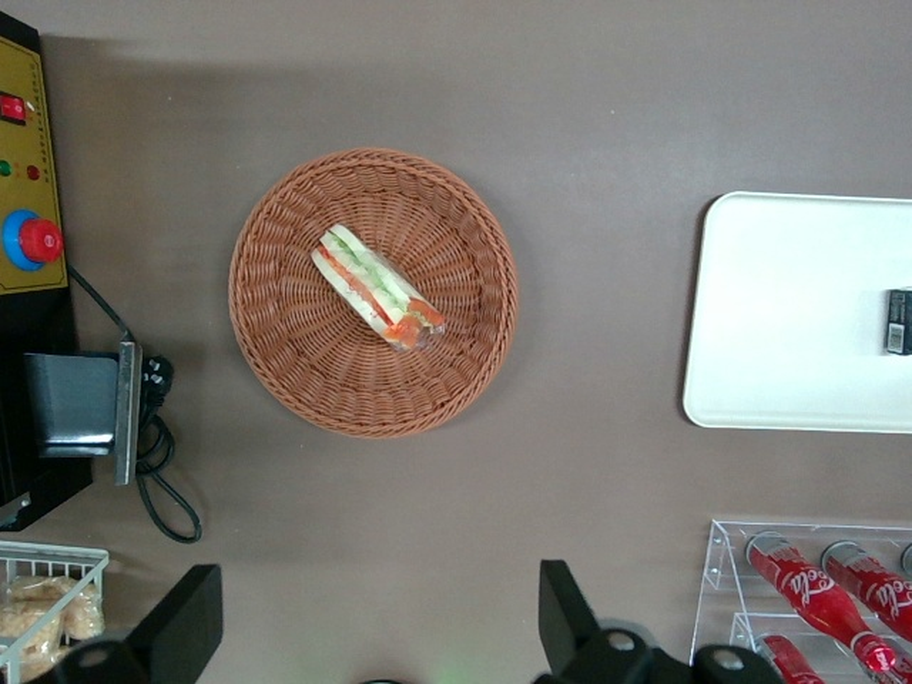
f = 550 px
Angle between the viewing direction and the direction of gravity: 11 degrees
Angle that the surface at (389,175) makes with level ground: 60 degrees
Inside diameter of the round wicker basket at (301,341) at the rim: 0.274 m
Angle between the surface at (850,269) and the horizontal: 0 degrees
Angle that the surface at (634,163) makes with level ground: 0 degrees
